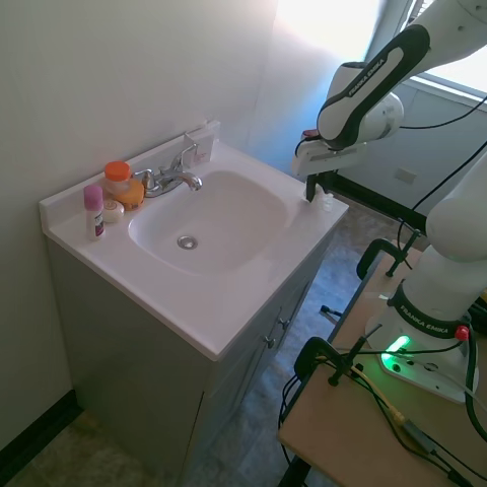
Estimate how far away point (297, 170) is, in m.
0.946
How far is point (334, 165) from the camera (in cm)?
98.7
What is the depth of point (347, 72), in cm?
82.1
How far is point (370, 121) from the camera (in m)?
0.767
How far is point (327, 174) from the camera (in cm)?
102.5
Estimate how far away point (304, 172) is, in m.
0.960
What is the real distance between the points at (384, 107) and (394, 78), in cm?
12.2
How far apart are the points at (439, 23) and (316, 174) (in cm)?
42.3
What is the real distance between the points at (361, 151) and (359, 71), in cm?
23.0
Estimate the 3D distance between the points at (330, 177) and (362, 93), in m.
0.325
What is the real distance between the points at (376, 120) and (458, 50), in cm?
17.6
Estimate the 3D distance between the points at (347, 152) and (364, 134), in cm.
20.5
